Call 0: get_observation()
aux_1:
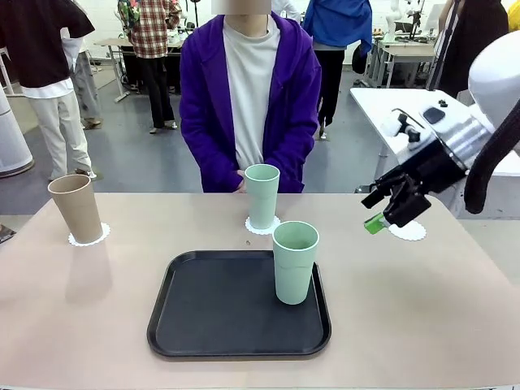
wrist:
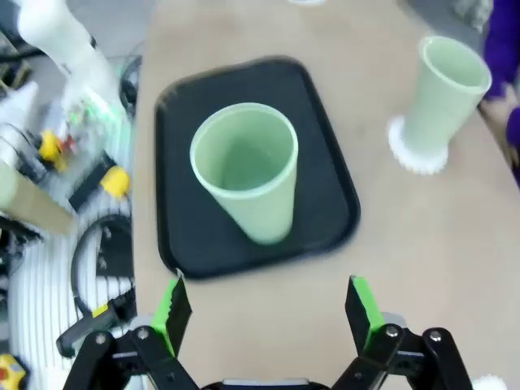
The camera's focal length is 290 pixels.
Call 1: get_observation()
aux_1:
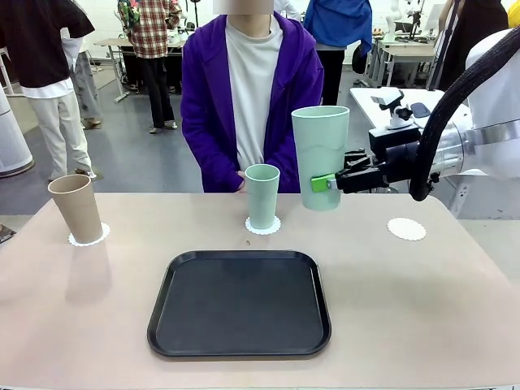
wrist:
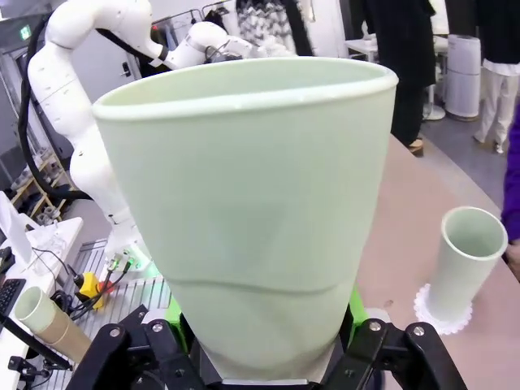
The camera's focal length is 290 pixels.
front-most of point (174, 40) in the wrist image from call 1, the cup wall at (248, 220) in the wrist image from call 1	cup wall at (248, 220) in the wrist image from call 1
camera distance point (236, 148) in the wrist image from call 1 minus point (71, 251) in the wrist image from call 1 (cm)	-83.0
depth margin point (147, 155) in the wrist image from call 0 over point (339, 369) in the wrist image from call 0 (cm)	14.7
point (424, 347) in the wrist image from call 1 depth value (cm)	7.9
